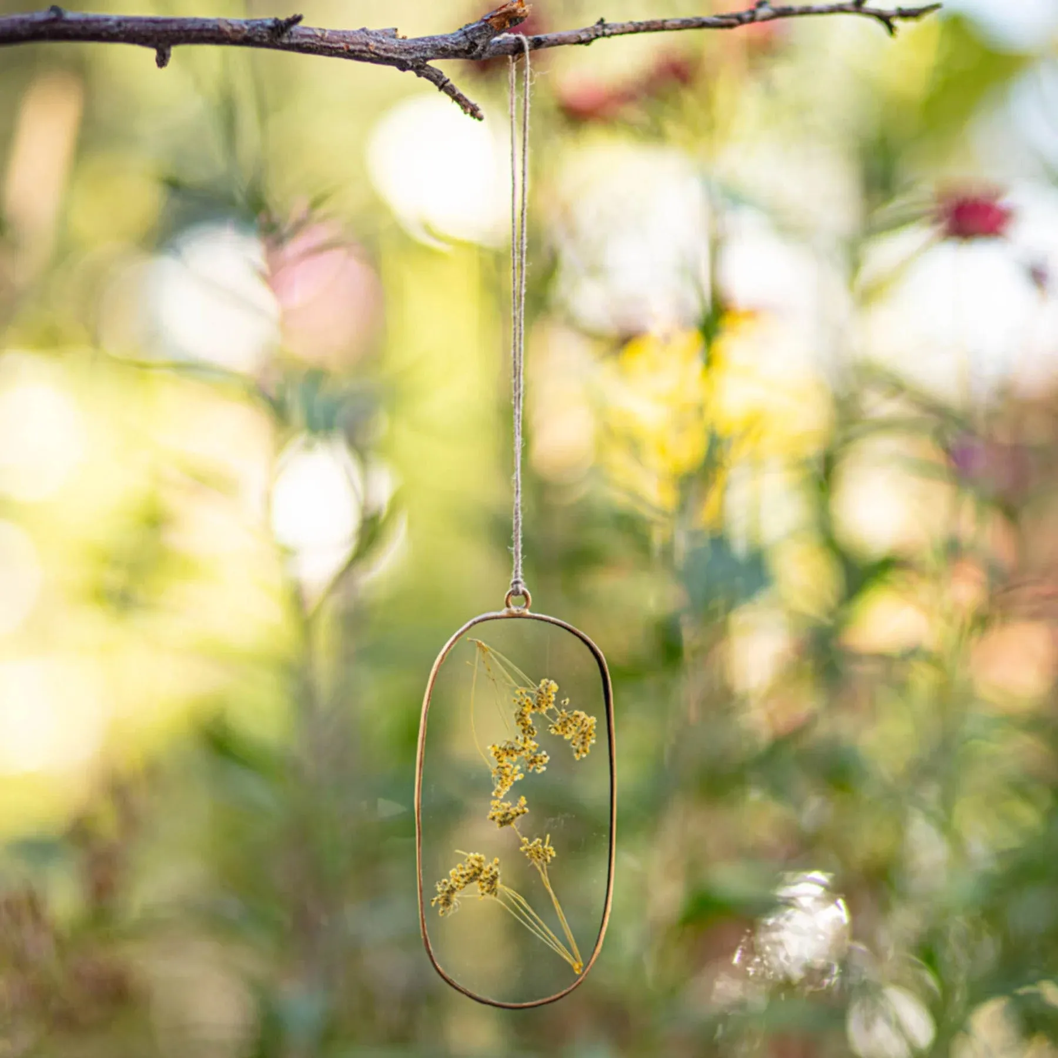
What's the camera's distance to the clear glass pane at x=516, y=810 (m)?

The depth is 0.423 m.

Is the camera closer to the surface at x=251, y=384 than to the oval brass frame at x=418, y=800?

nope

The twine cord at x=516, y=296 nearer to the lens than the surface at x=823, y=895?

yep

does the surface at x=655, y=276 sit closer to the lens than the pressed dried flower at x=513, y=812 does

nope

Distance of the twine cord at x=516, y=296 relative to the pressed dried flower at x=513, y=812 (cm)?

It's about 16.4 cm.

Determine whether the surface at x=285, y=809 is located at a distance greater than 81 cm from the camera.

nope

